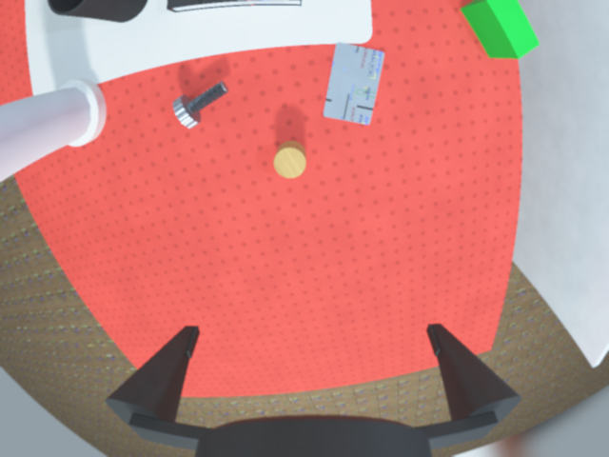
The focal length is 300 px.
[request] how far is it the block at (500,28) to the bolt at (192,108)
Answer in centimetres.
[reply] About 33.5 cm, straight-line.
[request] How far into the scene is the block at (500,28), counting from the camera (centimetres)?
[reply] Maybe 21.5 cm.
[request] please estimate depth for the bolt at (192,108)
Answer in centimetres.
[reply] I'd say 29.4 cm.
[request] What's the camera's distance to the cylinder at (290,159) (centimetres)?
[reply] I'd say 31.5 cm.
